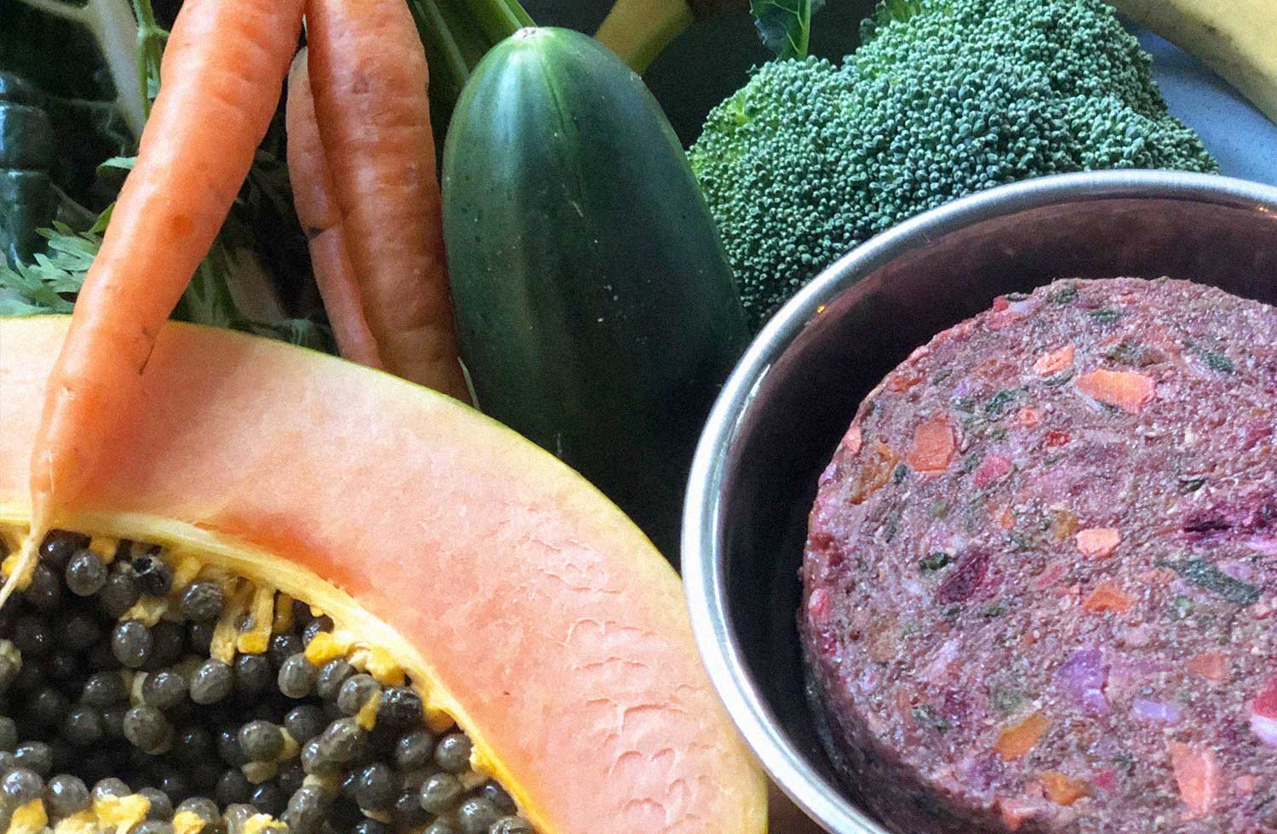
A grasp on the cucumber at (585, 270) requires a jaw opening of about 4.9 centimetres.
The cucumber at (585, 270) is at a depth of 28.9 centimetres.
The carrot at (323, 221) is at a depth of 33.2 centimetres.
